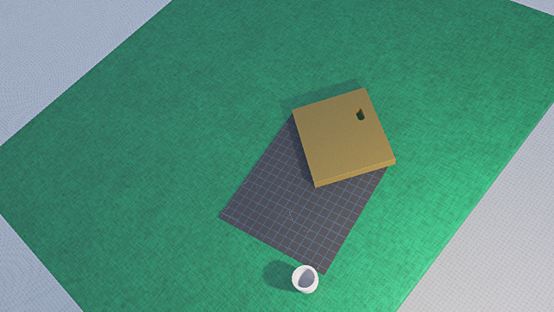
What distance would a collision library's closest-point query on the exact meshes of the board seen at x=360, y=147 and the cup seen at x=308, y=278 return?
~18.1 cm

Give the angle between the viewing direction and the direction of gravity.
~35 deg

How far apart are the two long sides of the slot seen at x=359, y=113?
~1.5 cm

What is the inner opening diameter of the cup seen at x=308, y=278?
~3.7 cm

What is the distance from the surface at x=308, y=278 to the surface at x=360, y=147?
~29.1 cm

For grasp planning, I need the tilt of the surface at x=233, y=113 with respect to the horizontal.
~0 deg

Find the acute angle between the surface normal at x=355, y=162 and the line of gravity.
~0 deg

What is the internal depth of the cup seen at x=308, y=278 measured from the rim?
~3.7 cm

